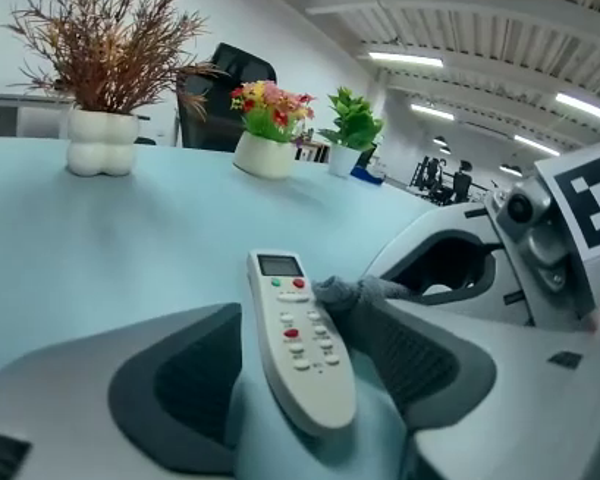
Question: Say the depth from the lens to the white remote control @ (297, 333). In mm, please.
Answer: 118 mm

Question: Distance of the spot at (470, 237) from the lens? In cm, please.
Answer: 13.0 cm

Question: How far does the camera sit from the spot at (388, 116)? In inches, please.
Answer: 193.5 in

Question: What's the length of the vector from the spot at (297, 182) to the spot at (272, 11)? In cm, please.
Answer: 358.9 cm

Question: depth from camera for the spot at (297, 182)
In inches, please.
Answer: 18.5 in

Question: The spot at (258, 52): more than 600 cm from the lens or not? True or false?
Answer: false

